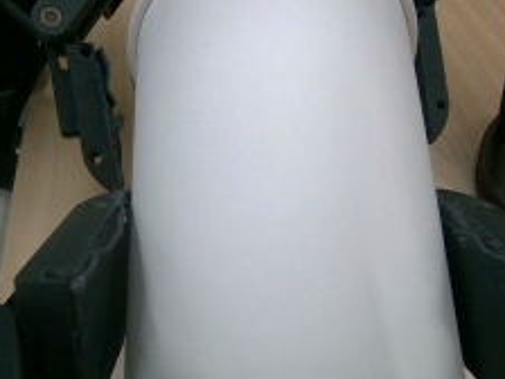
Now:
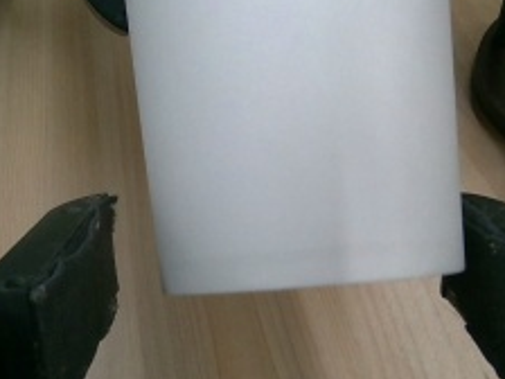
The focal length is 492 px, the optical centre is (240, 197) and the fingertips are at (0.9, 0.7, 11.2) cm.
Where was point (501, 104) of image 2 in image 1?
[503, 194]
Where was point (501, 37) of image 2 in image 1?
[502, 131]
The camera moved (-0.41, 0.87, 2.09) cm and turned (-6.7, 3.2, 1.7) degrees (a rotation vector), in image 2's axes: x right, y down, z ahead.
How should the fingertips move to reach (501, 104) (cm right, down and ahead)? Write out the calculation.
Same point in image 1: (503, 194)
Lens distortion: small
With the camera's turn undone = (503, 194) rotated by (6.7, -3.2, -1.7) degrees = (470, 130)
Parallax in x = 470 - 501 = -31 px
Pixels from centre = 470 - 240 = 230 px
Depth = (focal length · move right - pixels from centre · move ahead) / parallax = (492 · (-0.41) - 230 · 2.09) / (-31) = (-201.72 - 480.7) / (-31) = -682.42 / (-31) = 22.0 cm
Right of the camera = (x - centre x) · depth / focal length = (501 - 240) · 22.0 / 492 = 11.7 cm
Down from the camera = (y - centre y) · depth / focal length = (104 - 197) · 22.0 / 492 = -4.2 cm
Offset = (right, down, depth) - fingertips = (11.7, -4.2, 22.0) - (0.9, 0.7, 11.2) = (10.8, -4.9, 10.8) cm
Would the fingertips close on that exact spot? no
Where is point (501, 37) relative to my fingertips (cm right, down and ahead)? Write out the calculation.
Same point in image 1: (502, 131)
Lens distortion: small
With the camera's turn undone = (502, 131) rotated by (6.7, -3.2, -1.7) degrees = (470, 67)
Parallax in x = 470 - 501 = -31 px
Pixels from centre = 470 - 240 = 230 px
Depth = (focal length · move right - pixels from centre · move ahead) / parallax = (492 · (-0.41) - 230 · 2.09) / (-31) = (-201.72 - 480.7) / (-31) = -682.42 / (-31) = 22.0 cm
Right of the camera ≈ 11.8 cm
Down from the camera ≈ -7.3 cm
Offset = (right, down, depth) - fingertips = (11.8, -7.3, 22.0) - (0.9, 0.7, 11.2) = (10.9, -8.0, 10.8) cm
Would the fingertips close on that exact spot? no
